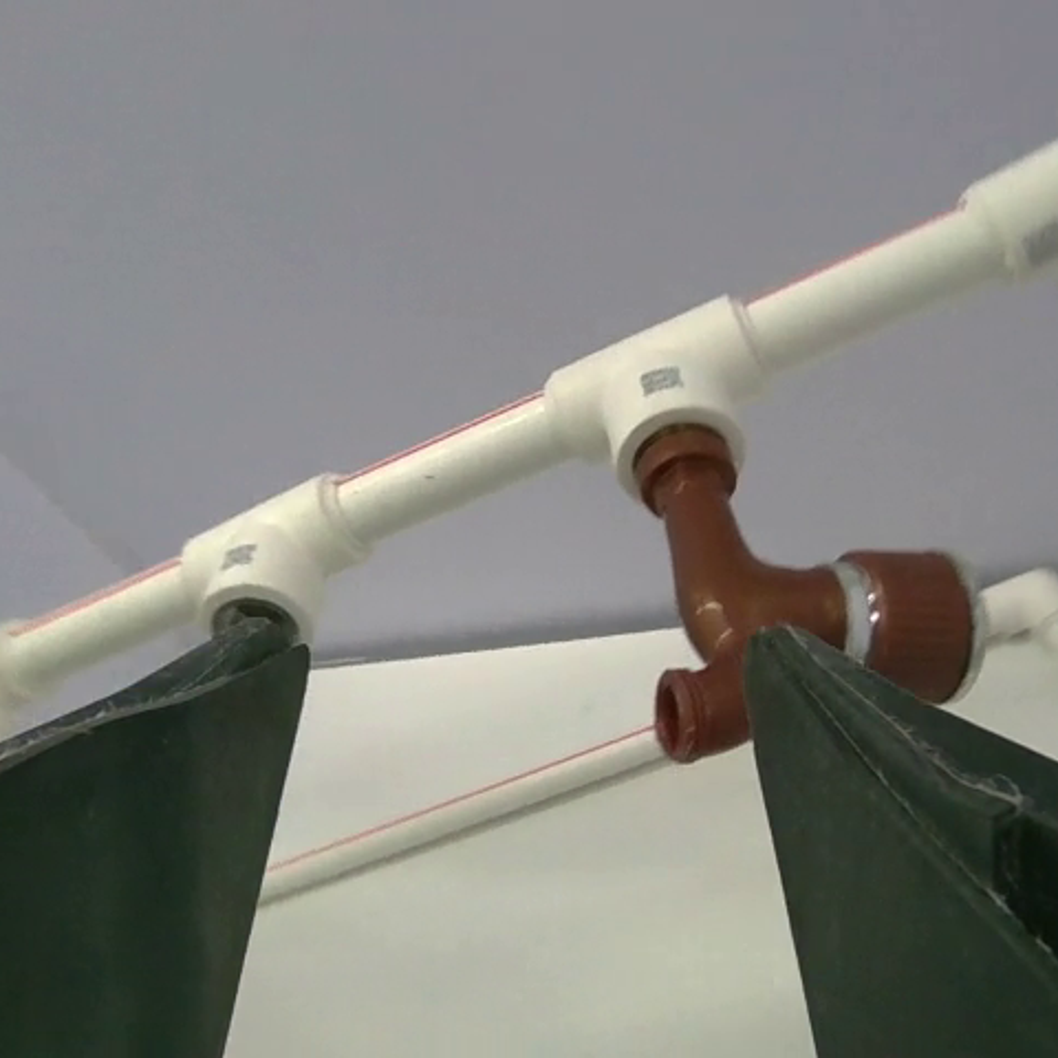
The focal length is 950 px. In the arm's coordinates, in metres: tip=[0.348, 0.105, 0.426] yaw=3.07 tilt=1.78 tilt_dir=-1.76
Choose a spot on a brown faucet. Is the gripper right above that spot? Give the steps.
Brown faucet: pixel (741, 596)
Spot straight below the gripper: below the image
Gap right in the image: about 0.025 m
Gap up in the image: about 0.057 m
Image right, in the arm's axes = (cos(yaw), sin(yaw)) = (cos(3.07), sin(3.07)) = (-0.997, 0.072)
Image up, in the arm's axes = (-sin(yaw), cos(yaw)) = (-0.072, -0.997)
Move = gap right * image right + gap up * image up = 0.025 * (-0.997, 0.072) + 0.057 * (-0.072, -0.997) = (-0.029, -0.055) m
New position = tip + move = (0.348, 0.105) + (-0.029, -0.055) = (0.319, 0.050) m
Length of the move = sqrt((-0.029)^2 + (-0.055)^2) = 0.062 m
Lined up (within 0.02 m)? 0.062 >= 0.02, so no
